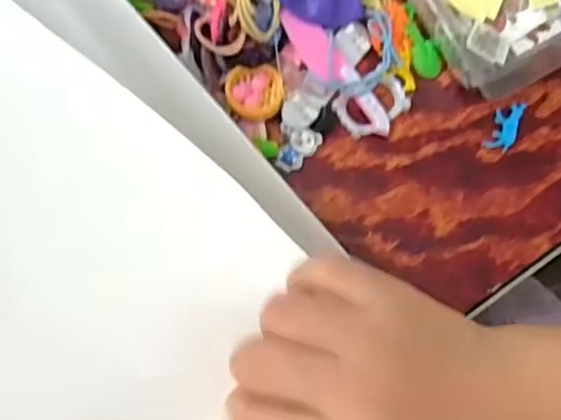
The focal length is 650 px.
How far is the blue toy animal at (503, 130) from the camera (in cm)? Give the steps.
Endpoints: (521, 102), (503, 153)
Physical span ≈ 3.3 cm
Span in pixels = √((521 - 503)² + (153 - 102)²) = 54 px
Depth = focal length × physical span / span in pixels = 650 × 3.3 / 54 = 39.7 cm
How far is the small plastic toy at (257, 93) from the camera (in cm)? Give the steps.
Endpoints: (224, 92), (285, 92)
Physical span ≈ 3.6 cm
Span in pixels = 285 - 224 = 61 px
Depth = focal length × physical span / span in pixels = 650 × 3.6 / 61 = 38.4 cm
